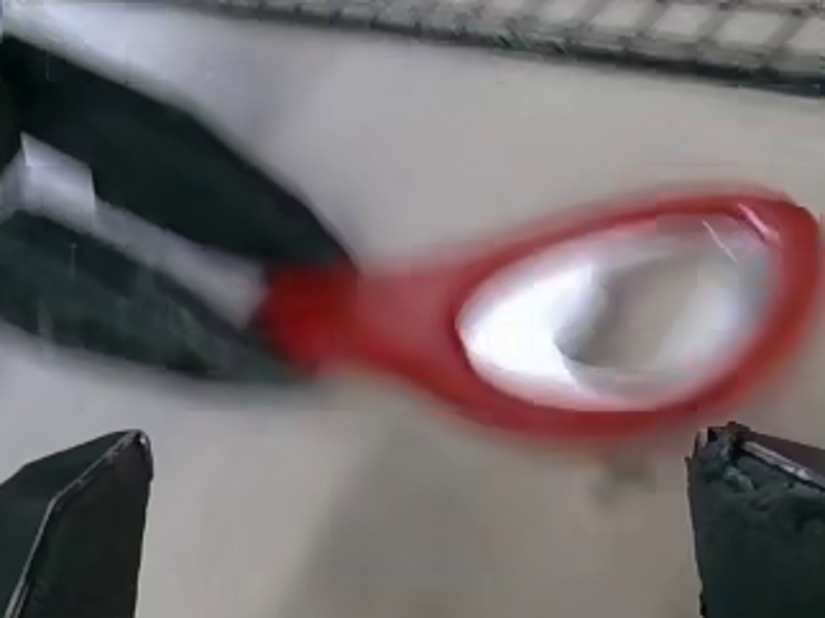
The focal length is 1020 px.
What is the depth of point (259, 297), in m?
0.163
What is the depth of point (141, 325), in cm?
14.6
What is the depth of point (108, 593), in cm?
8.5
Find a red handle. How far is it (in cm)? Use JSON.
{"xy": [389, 325], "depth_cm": 15.3}
